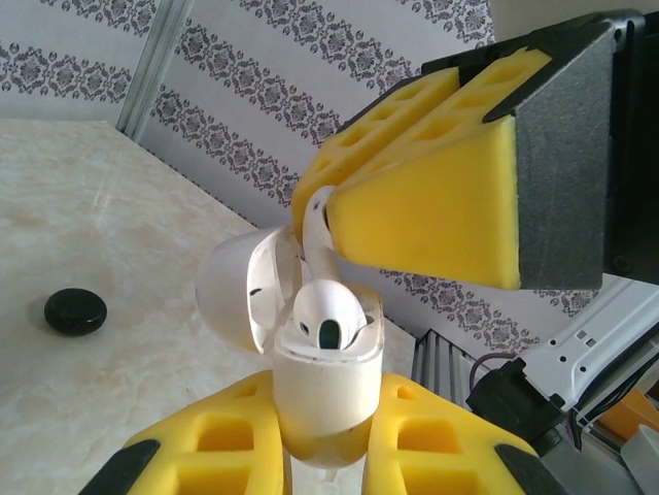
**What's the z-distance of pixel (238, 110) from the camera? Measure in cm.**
The image puts pixel (238, 110) at a depth of 77.3 cm.

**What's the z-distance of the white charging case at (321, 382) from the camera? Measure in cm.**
The image puts the white charging case at (321, 382) at a depth of 6.7 cm.

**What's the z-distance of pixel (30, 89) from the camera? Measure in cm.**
The image puts pixel (30, 89) at a depth of 61.1 cm.

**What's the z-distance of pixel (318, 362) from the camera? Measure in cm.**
The image puts pixel (318, 362) at a depth of 6.7 cm.

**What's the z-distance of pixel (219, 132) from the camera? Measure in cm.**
The image puts pixel (219, 132) at a depth of 79.4 cm.

